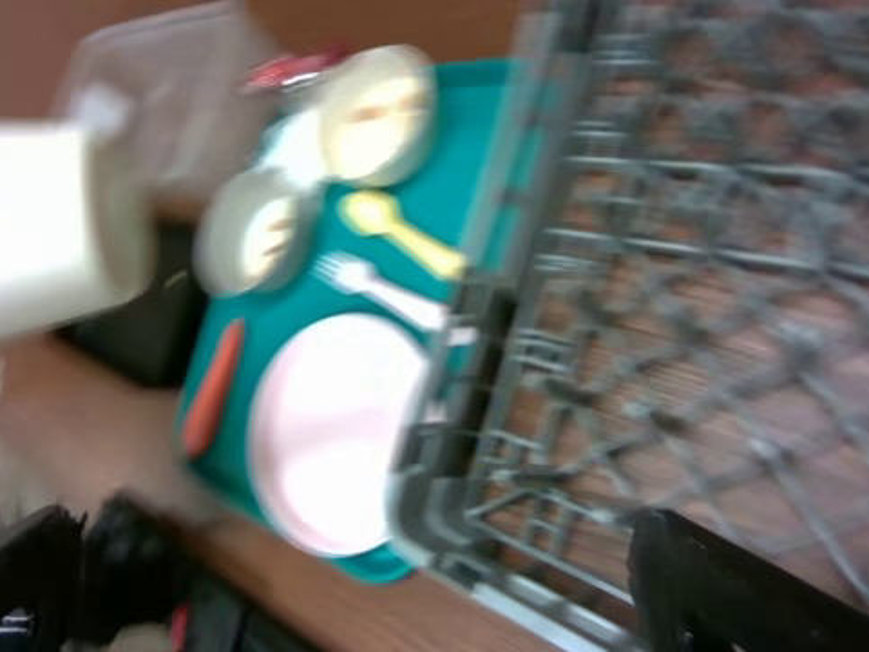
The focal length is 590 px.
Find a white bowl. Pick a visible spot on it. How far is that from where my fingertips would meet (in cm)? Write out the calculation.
Where the fingertips would meet: at (354, 539), depth ~ 9.5 cm
White bowl: at (373, 138), depth ~ 52.2 cm
Forward = object depth - fingertip depth = 52.2 - 9.5 = 42.7 cm
Right of the fingertips ~ 1.7 cm
Down from the fingertips ~ -19.9 cm
Total distance = sqrt(forward**2 + right**2 + down**2) = sqrt(42.7**2 + 1.7**2 + (-19.9)**2) = 47.1 cm
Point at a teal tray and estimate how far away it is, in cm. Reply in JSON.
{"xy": [435, 196], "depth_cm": 48.0}
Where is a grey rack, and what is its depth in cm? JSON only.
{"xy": [696, 377], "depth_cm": 33.5}
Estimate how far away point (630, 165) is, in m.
0.378
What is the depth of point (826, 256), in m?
0.307
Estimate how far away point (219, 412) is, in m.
0.568
